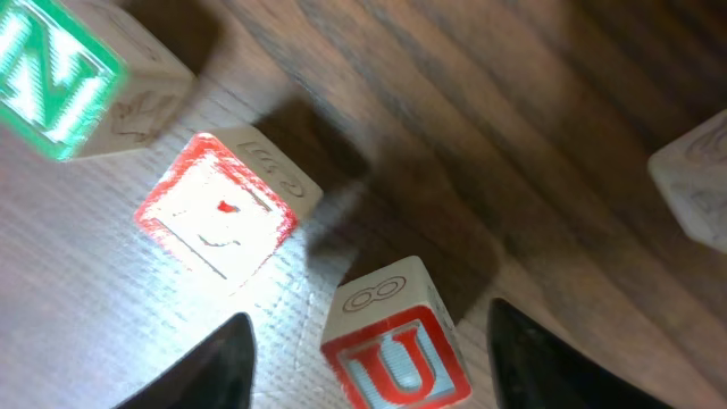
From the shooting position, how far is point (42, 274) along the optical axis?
0.126m

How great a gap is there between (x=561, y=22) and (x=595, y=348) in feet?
0.329

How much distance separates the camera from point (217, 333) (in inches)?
3.16

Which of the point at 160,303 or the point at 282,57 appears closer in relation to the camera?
the point at 282,57

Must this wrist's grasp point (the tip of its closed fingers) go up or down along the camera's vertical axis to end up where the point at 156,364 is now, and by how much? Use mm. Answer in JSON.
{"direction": "down", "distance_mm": 23}

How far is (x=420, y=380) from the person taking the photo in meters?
0.090

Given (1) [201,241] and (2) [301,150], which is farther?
(2) [301,150]

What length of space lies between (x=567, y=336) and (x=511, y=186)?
2.12 inches

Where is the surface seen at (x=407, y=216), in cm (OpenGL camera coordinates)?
(1.4, -0.4, -11.2)

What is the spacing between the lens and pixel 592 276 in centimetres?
11.3

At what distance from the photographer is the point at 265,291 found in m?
0.122

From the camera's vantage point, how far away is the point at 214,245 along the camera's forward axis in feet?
0.283

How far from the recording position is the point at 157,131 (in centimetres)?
10.9

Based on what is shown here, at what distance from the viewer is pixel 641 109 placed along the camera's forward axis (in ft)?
0.331

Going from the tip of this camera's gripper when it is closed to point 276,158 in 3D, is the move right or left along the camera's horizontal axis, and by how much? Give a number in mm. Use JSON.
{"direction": "left", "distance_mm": 23}

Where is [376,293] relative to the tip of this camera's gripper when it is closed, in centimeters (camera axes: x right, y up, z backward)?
(0.5, 1.0, -0.7)

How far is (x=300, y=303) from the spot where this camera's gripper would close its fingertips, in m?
0.033

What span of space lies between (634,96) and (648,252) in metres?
0.047

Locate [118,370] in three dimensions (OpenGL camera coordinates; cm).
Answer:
(-8.8, -6.1, -13.3)

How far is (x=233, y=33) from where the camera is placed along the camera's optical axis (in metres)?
0.103

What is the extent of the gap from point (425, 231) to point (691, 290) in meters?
0.083

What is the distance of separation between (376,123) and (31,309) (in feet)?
0.452

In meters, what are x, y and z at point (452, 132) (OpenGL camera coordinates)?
(0.027, 0.020, -0.106)

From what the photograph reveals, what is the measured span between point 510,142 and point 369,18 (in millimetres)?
52
